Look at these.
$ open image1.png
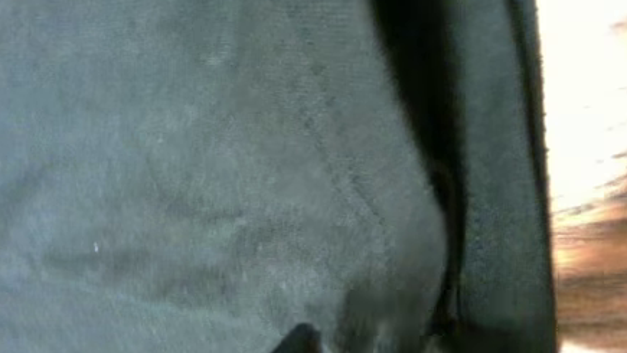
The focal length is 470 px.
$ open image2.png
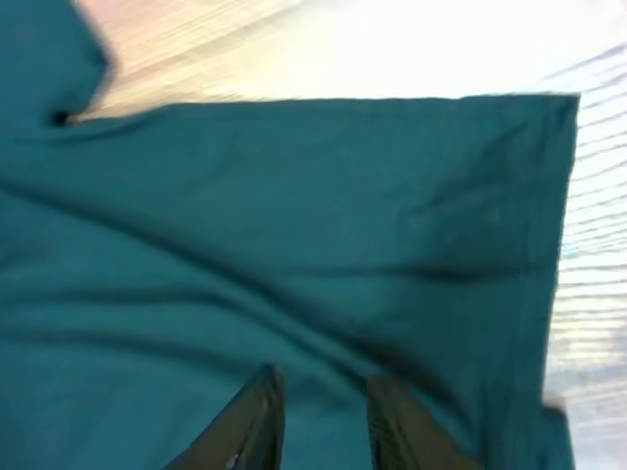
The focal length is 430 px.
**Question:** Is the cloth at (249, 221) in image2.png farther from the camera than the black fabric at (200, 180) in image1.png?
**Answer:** yes

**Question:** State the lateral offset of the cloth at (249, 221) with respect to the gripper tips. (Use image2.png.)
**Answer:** left 5.7 cm

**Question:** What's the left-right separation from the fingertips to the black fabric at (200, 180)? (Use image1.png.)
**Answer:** left 4.4 cm

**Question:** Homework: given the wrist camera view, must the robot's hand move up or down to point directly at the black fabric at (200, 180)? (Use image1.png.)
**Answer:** up

